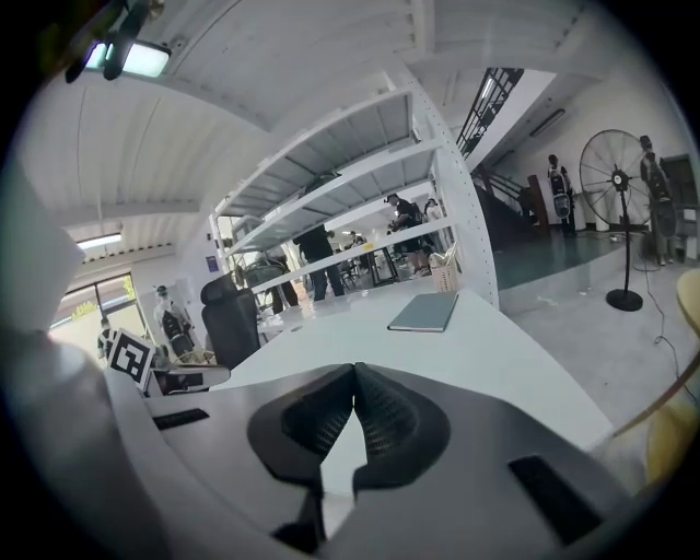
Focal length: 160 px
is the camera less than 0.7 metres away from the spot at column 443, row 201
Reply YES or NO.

NO.

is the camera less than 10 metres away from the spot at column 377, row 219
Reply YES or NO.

YES.

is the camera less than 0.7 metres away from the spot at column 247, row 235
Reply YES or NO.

NO.

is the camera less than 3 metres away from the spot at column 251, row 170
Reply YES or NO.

YES.

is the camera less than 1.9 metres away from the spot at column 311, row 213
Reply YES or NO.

YES.

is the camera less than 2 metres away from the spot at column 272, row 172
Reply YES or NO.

YES.

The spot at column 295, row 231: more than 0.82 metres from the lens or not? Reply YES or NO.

YES.

